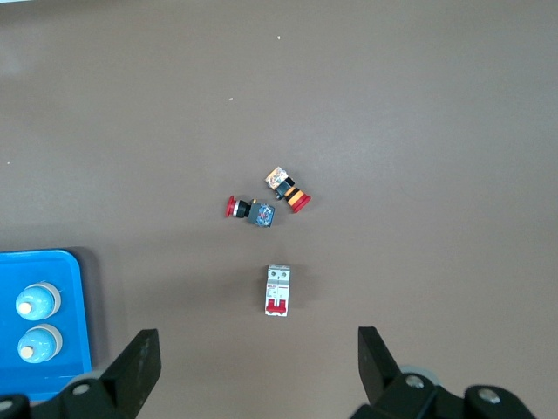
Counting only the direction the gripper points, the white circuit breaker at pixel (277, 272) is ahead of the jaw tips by 38 cm.
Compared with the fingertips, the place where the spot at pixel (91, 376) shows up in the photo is lower.
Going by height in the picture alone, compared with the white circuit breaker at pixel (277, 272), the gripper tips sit lower.
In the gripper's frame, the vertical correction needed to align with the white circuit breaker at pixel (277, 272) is 8 cm down.
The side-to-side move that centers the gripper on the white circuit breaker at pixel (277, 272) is 1 cm to the right.
